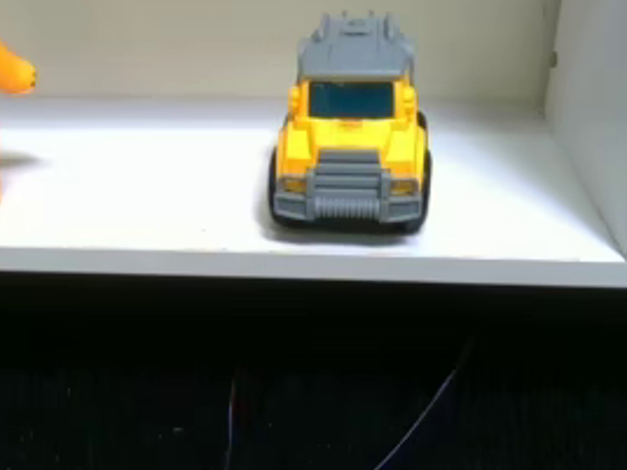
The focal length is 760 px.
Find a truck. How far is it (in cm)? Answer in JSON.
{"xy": [352, 127], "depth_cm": 28.4}
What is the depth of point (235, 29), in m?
0.450
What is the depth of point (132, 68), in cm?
46.8
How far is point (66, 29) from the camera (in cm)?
45.7
